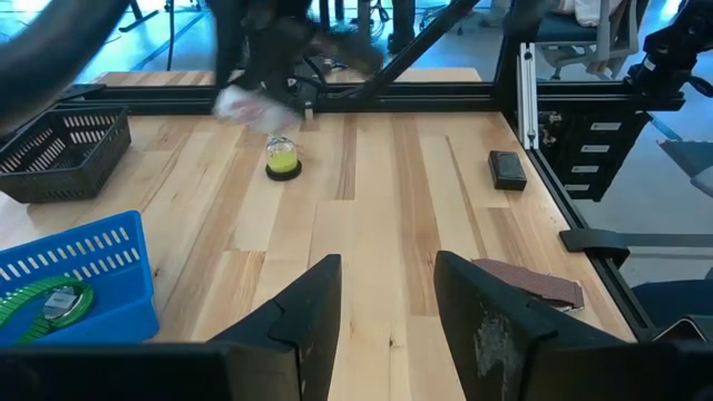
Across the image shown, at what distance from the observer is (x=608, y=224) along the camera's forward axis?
153.1 cm

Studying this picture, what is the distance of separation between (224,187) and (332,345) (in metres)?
0.397

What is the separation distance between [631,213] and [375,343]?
1750 millimetres

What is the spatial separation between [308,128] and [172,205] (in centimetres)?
22.4

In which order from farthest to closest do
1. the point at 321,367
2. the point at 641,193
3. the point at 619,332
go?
the point at 641,193
the point at 619,332
the point at 321,367

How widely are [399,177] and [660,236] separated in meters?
1.570

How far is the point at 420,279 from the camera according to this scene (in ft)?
1.105

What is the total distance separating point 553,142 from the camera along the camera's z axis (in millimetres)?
606

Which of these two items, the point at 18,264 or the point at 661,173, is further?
the point at 661,173

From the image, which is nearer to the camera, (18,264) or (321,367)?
(321,367)

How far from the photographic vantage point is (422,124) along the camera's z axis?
553mm

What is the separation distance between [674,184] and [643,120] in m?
1.565

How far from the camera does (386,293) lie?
32.5cm

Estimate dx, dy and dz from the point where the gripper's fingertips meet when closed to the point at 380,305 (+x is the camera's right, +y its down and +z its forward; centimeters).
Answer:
(0.9, 7.0, 20.6)

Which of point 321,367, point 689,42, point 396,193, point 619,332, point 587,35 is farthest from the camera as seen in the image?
point 587,35

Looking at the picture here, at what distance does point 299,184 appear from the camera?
1.469 ft

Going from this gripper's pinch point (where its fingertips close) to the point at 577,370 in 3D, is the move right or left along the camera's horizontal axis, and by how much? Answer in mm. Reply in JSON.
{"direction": "right", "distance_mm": 19}

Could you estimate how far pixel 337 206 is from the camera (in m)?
0.414

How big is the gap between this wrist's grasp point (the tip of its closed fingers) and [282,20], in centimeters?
20.0

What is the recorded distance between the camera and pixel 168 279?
0.341 metres

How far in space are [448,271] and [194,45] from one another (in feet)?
12.692

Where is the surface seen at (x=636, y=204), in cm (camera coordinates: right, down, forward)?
(125.8, 0.2, 161.7)

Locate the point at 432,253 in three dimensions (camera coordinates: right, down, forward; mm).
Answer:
(74, 49, 359)

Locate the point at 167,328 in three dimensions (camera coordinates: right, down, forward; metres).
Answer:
(-0.162, 0.105, 0.303)

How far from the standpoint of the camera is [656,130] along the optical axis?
6.884 feet

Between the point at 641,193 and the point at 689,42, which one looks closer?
the point at 689,42

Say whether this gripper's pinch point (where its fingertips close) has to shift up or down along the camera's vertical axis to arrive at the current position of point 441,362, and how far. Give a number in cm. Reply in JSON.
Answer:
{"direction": "down", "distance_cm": 10.3}
